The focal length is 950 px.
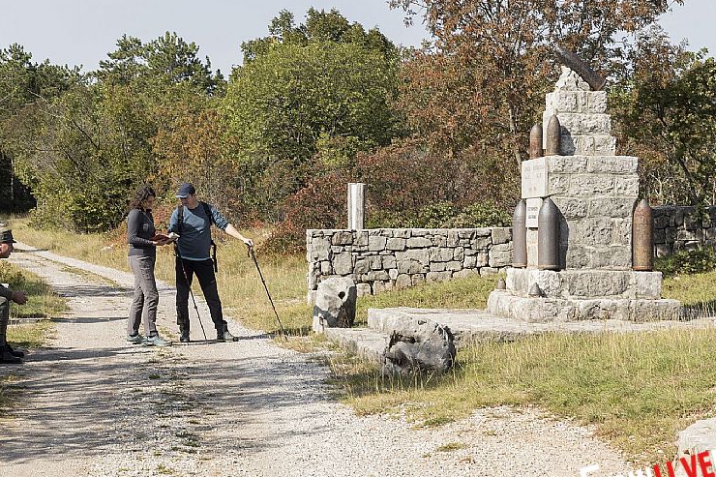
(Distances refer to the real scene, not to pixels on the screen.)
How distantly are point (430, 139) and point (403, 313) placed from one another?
9.09 m

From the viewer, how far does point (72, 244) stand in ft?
111

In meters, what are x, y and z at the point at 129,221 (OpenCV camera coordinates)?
(-2.70, -0.20, 11.45)

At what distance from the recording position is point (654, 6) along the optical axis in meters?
19.2

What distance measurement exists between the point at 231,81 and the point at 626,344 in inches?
1183

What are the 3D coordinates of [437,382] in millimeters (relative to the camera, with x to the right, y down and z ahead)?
(753, 1360, 8938)

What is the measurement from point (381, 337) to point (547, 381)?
329 centimetres

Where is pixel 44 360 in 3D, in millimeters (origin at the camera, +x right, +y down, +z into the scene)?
(-3369, 1317, 10457)

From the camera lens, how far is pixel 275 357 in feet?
35.4

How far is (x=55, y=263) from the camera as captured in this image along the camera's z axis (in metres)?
27.0

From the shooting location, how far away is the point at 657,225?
19.6 m

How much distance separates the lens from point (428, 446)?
22.4ft

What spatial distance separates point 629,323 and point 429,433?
5473mm

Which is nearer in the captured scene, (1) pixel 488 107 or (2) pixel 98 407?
(2) pixel 98 407

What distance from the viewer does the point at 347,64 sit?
31.6 meters

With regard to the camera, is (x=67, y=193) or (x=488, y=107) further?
(x=67, y=193)

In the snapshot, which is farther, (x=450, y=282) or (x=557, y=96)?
(x=450, y=282)

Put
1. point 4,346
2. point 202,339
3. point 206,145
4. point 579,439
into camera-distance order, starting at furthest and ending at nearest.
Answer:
1. point 206,145
2. point 202,339
3. point 4,346
4. point 579,439

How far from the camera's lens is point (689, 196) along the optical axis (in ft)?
73.8

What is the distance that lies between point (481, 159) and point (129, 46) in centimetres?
5073

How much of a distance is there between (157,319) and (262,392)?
6111 millimetres

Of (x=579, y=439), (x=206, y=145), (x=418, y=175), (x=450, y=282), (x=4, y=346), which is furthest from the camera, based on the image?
(x=206, y=145)

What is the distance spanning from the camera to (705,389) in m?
7.19
